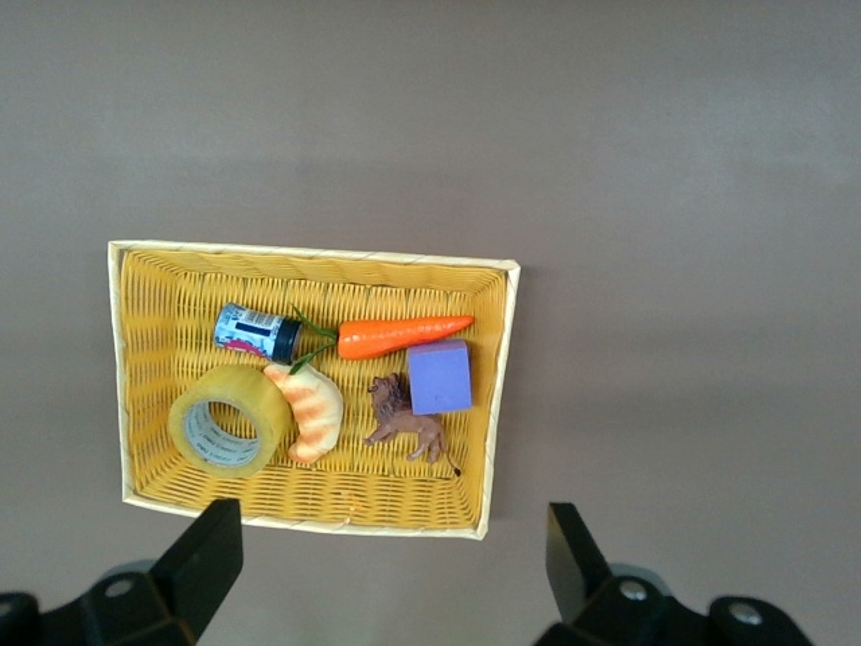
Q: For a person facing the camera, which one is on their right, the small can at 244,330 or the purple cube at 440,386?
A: the small can
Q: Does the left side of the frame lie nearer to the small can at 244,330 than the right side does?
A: yes
